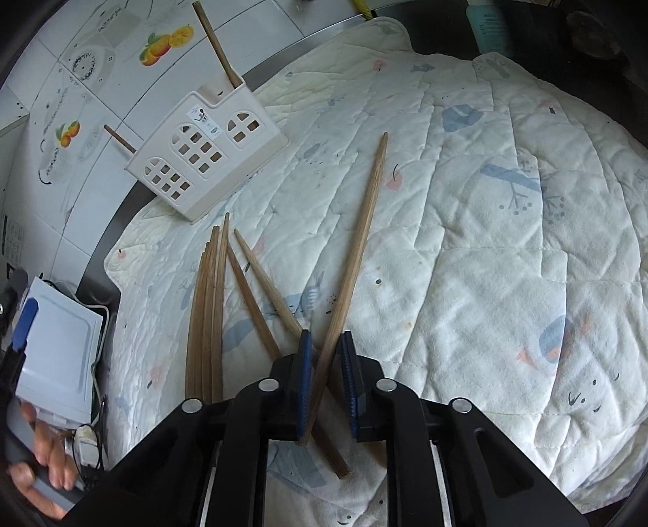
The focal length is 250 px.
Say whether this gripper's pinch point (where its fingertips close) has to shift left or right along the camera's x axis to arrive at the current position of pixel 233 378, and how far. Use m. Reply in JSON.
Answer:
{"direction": "left", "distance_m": 0.063}

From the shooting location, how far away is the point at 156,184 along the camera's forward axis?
0.885 ft

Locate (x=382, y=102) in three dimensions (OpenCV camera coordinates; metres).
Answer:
(0.070, -0.202, 0.234)

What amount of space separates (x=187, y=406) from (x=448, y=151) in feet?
0.679

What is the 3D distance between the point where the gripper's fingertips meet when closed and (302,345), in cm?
2.5

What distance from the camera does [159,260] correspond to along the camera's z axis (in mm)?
349

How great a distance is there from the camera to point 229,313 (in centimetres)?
18.6

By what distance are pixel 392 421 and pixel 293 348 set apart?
0.087 metres

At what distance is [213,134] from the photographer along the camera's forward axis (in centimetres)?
24.7

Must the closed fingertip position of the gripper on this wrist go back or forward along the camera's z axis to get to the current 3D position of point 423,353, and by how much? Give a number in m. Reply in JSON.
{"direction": "back", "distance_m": 0.026}

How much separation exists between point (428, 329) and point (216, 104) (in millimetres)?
308

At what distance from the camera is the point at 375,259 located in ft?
0.461

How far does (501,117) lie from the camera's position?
13.5 cm

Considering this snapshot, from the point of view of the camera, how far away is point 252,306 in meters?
0.171

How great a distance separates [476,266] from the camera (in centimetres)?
10.7

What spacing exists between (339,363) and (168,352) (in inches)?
7.65

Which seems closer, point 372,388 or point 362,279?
point 372,388

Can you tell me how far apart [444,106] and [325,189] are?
0.146 metres

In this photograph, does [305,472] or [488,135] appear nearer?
[305,472]

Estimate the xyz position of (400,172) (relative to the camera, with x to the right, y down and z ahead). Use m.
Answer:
(0.056, -0.075, 0.164)

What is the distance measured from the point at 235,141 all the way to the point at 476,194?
10.77 inches

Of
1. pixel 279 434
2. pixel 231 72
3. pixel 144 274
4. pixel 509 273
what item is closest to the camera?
pixel 279 434

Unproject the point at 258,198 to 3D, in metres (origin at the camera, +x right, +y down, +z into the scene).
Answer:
(-0.070, -0.083, 0.253)

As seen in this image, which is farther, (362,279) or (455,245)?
(362,279)

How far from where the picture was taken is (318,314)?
0.143 m

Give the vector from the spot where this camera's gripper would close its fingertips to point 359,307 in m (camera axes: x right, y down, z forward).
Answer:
(0.018, -0.020, 0.002)

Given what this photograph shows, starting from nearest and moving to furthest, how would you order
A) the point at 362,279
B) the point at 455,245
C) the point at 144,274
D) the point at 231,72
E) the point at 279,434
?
the point at 279,434
the point at 455,245
the point at 362,279
the point at 231,72
the point at 144,274
